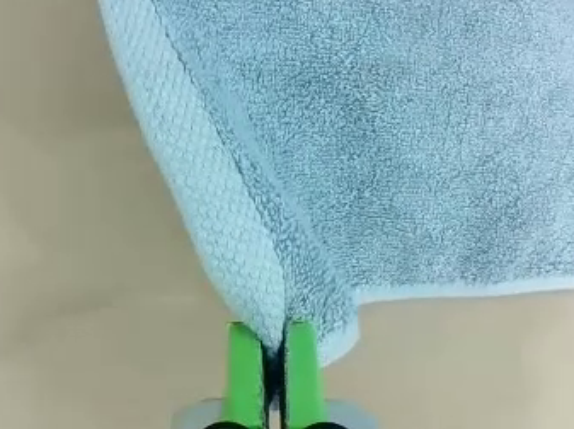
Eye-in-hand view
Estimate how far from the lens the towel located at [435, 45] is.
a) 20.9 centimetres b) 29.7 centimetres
a
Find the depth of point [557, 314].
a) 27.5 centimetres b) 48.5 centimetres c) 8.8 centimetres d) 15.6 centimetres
a
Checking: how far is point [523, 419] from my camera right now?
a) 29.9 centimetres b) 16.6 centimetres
a
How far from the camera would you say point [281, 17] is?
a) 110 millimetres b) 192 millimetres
b
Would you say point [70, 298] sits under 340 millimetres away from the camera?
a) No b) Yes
b
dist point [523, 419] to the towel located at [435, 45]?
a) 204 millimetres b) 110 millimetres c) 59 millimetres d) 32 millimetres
a
